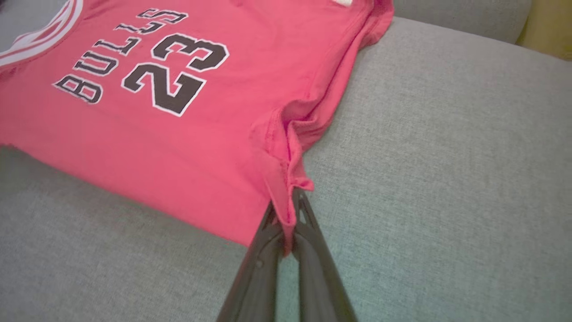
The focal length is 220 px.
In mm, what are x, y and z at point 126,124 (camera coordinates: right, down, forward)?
(-135, -47, 183)

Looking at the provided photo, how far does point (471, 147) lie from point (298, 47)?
0.18 metres

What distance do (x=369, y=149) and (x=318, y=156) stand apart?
1.61 inches

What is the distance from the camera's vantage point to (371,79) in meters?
0.20

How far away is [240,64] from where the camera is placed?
208mm

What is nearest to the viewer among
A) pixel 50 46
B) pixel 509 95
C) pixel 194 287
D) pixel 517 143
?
pixel 194 287

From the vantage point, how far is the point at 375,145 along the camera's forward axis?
0.17 metres

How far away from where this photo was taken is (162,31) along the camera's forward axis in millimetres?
233

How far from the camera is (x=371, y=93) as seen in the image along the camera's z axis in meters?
0.19

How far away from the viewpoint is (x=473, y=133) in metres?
0.18

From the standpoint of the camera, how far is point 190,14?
249 mm

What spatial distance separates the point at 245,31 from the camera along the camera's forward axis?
0.759 feet

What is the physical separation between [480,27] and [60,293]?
2.011 ft

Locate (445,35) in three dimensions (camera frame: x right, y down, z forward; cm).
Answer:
(17.8, -16.2, 23.8)

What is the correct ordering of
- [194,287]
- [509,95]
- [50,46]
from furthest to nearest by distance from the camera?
[50,46], [509,95], [194,287]

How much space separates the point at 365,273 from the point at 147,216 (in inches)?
6.38

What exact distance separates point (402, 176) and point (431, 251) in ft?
0.18

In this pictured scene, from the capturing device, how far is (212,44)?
0.725 ft

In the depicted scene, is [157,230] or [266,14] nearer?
[157,230]

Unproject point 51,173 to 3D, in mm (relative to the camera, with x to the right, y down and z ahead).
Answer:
(-206, -5, 184)

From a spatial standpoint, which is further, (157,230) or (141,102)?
(141,102)

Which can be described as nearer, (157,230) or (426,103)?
(157,230)

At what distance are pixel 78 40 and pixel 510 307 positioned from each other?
0.47 meters
